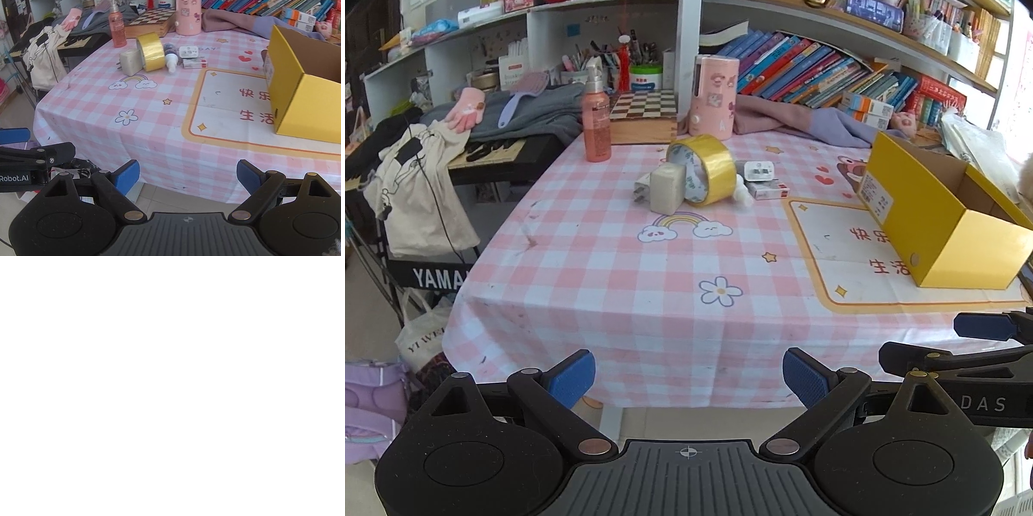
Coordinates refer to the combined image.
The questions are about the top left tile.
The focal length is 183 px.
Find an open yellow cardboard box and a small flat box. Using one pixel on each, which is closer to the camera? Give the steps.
Open yellow cardboard box: at (323, 107), depth ≈ 20.9 cm
Small flat box: at (195, 63), depth ≈ 39.7 cm
Comparison: 20.9 < 39.7
Answer: open yellow cardboard box
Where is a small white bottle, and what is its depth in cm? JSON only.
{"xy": [171, 57], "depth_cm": 38.7}
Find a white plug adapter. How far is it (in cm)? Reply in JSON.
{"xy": [129, 62], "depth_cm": 36.5}
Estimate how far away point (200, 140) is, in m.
0.269
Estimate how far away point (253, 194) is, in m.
0.069
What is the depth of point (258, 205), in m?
0.061
